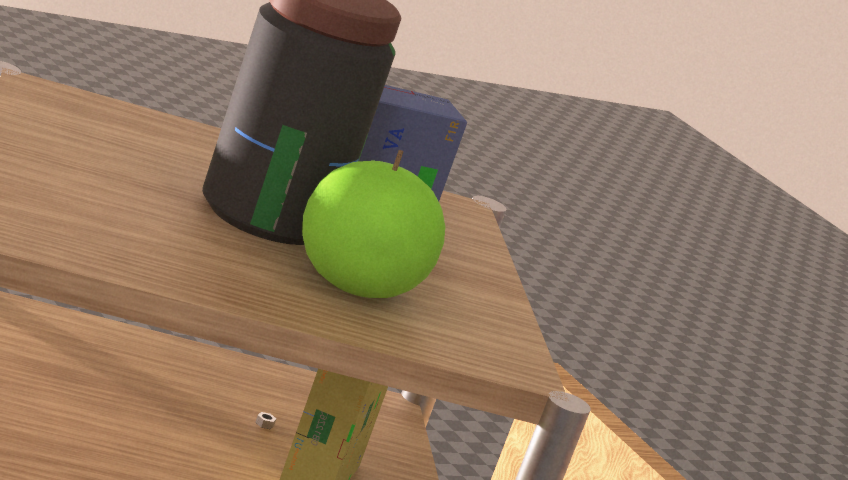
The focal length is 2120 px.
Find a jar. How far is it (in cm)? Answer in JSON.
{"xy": [298, 109], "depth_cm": 104.2}
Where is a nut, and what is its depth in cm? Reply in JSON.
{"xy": [265, 420], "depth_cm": 118.0}
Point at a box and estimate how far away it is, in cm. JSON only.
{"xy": [334, 428], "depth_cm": 108.9}
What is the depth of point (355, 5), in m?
1.048
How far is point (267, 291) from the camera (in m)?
1.008
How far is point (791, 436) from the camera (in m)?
4.861
